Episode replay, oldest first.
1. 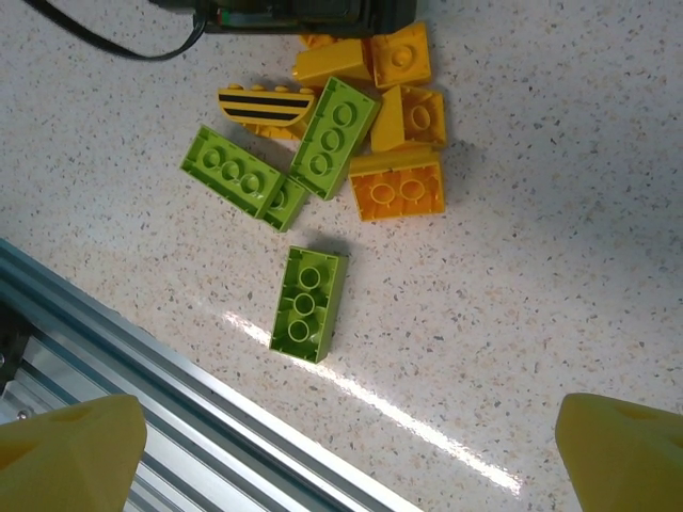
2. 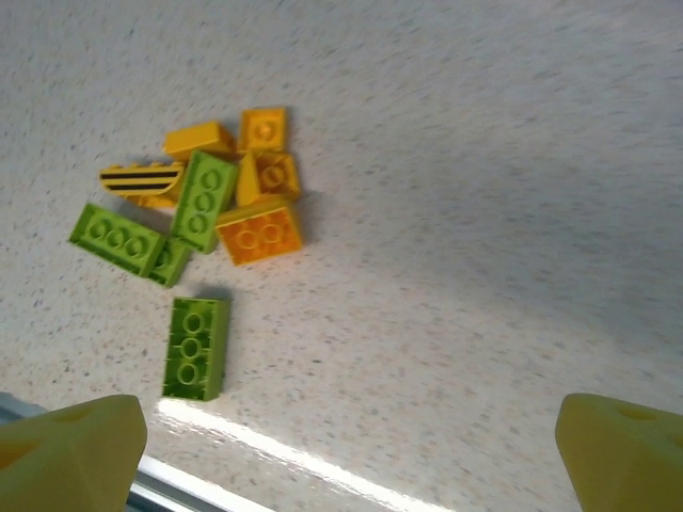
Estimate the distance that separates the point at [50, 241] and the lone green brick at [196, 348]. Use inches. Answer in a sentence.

The actual distance between the point at [50, 241] and the lone green brick at [196, 348] is close to 6.1 inches.

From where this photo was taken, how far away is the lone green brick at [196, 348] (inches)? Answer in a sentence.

Relative to the camera, the lone green brick at [196, 348] sits at a depth of 10.7 inches.

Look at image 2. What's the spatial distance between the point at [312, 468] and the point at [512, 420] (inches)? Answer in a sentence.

The vector from the point at [312, 468] to the point at [512, 420] has a length of 5.0 inches.

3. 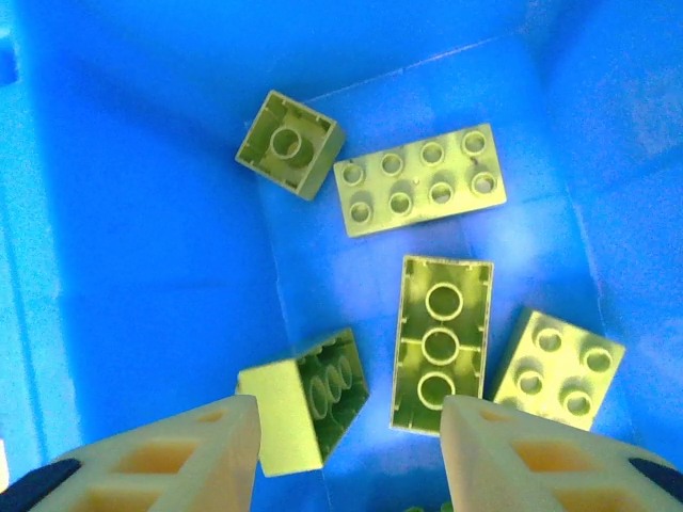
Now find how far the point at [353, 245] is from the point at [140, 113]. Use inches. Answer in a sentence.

The 3D distance between the point at [140, 113] and the point at [353, 245] comes to 3.7 inches.

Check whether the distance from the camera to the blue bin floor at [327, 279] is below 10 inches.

yes

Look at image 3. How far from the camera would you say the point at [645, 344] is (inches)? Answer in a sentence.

The camera depth at the point at [645, 344] is 5.2 inches.

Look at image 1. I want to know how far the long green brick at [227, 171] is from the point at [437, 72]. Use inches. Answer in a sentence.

The Euclidean distance from the long green brick at [227, 171] to the point at [437, 72] measures 5.5 inches.

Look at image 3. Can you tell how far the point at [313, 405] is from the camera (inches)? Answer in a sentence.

The distance between the lens and the point at [313, 405] is 4.9 inches.

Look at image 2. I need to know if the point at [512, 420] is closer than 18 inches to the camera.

yes

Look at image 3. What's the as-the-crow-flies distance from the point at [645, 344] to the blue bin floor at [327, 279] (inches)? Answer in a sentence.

Measured point to point, the point at [645, 344] and the blue bin floor at [327, 279] are 4.6 inches apart.

